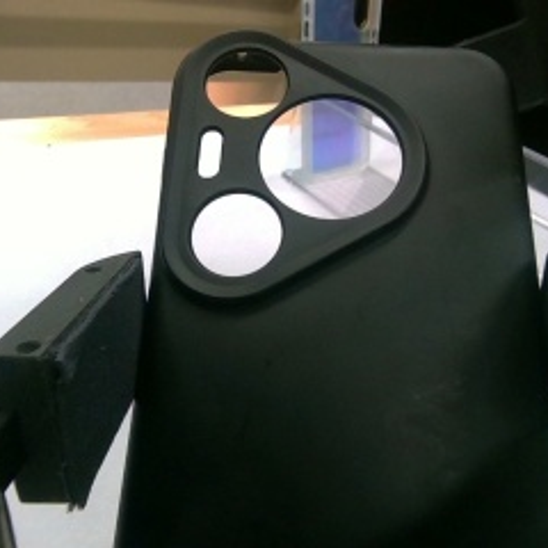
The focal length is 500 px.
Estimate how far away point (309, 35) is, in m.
0.355
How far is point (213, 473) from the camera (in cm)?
8.5
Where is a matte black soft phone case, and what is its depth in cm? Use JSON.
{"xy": [345, 418], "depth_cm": 8.7}
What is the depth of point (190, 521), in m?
0.084
